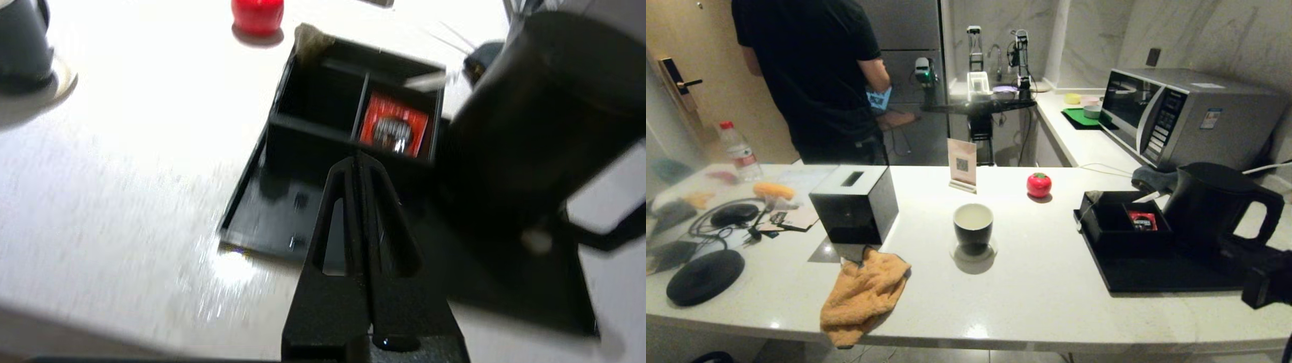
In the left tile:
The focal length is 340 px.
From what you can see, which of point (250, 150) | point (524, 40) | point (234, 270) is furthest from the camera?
point (250, 150)

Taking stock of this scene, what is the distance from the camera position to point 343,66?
354mm

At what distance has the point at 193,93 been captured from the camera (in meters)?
0.401

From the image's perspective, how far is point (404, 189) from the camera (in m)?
0.343

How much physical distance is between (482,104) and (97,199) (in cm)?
35.6

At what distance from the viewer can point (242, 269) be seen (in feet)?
0.968

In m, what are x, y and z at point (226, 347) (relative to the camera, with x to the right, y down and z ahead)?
(-0.074, 0.127, 0.260)

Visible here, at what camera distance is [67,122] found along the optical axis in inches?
13.91

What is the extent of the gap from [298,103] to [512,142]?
21.2cm

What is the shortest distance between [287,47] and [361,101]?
19.9cm

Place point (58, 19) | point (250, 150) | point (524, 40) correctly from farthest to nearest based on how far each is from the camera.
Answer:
point (58, 19) > point (250, 150) > point (524, 40)

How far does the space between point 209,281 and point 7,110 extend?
11.22 inches

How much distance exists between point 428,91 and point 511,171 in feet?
0.393

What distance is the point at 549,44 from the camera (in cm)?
24.1

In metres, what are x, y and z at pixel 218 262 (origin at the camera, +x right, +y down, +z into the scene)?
(-0.090, 0.070, 0.296)

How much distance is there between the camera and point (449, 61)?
532 mm

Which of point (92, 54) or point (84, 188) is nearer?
point (84, 188)

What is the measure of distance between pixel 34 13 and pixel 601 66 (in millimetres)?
488

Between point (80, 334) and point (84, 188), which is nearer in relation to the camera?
point (80, 334)

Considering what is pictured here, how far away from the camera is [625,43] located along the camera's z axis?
258 mm

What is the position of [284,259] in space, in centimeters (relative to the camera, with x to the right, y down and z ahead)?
(-3.5, 6.9, 30.5)

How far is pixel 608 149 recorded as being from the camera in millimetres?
242
